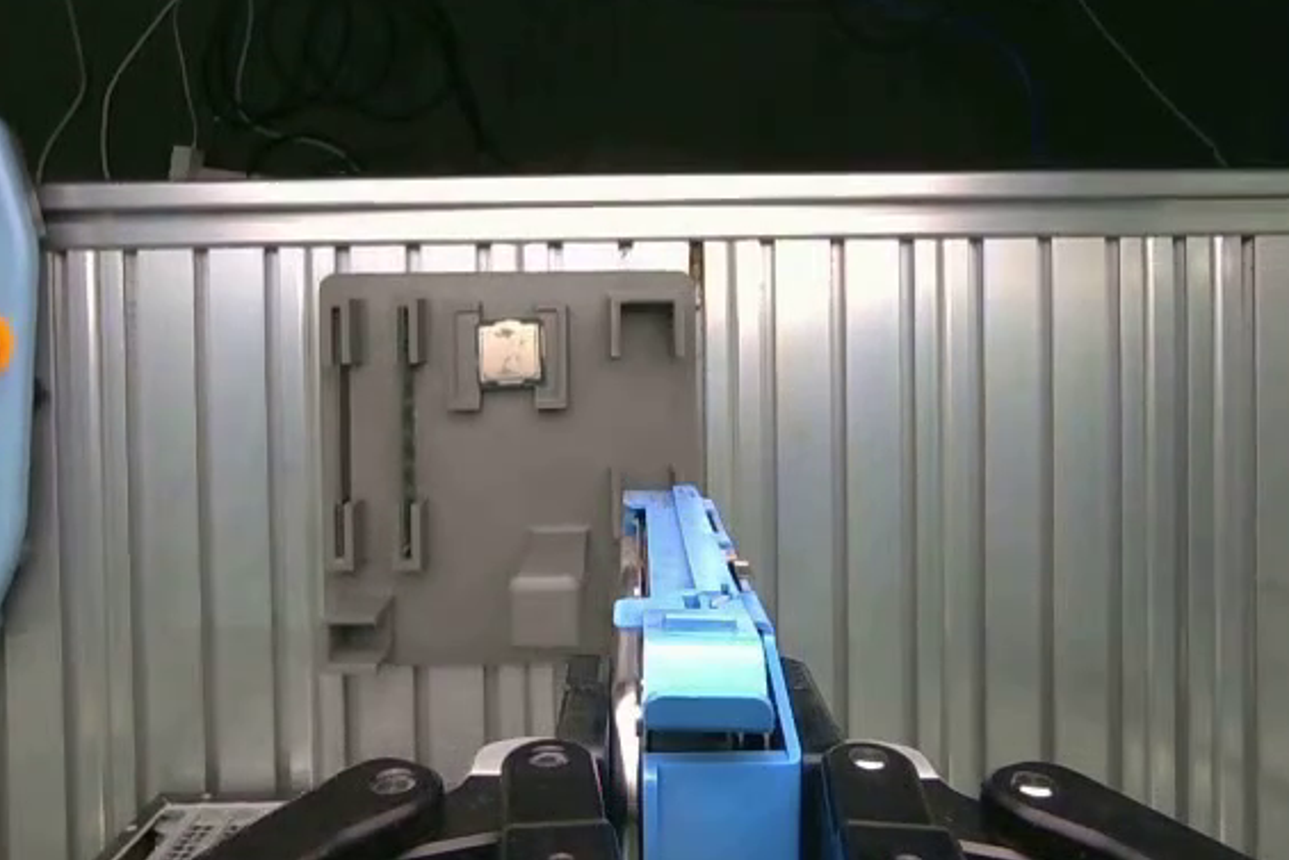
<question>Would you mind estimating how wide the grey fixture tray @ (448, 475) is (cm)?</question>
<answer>about 20.9 centimetres</answer>
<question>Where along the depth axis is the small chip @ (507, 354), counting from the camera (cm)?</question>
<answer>about 49.2 centimetres</answer>
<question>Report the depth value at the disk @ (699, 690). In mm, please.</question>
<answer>about 122 millimetres</answer>
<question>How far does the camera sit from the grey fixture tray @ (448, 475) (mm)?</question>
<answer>about 503 millimetres</answer>
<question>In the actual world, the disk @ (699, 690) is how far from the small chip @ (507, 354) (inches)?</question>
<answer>about 14.9 inches</answer>
